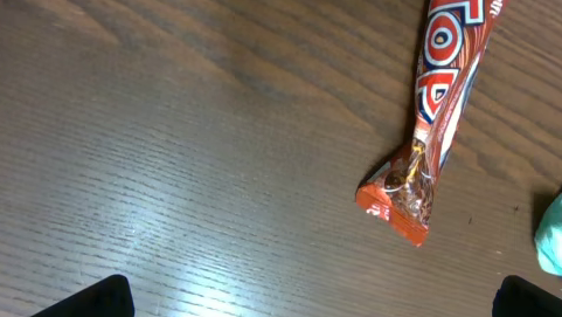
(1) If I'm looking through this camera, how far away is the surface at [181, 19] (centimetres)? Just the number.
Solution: 22.4
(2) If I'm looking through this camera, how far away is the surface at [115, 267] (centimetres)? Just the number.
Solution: 24.8
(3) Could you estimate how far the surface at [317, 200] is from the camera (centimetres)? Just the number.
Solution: 25.3
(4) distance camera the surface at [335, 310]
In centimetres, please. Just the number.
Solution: 27.0
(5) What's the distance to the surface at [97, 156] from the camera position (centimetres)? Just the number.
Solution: 23.4
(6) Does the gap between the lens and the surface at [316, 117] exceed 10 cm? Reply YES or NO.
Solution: YES
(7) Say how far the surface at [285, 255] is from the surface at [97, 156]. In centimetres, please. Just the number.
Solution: 13.3
